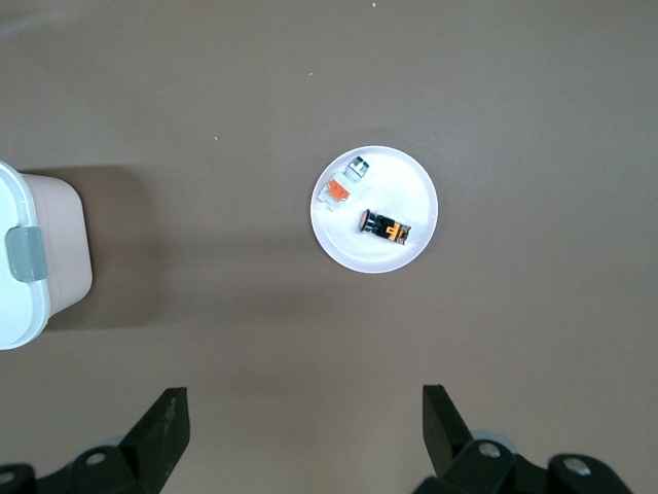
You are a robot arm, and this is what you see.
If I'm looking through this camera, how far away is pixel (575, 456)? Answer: 99 mm
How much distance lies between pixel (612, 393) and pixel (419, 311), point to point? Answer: 330 mm
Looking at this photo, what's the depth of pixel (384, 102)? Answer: 573 mm
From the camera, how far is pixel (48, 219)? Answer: 517 mm
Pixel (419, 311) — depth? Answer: 614 mm
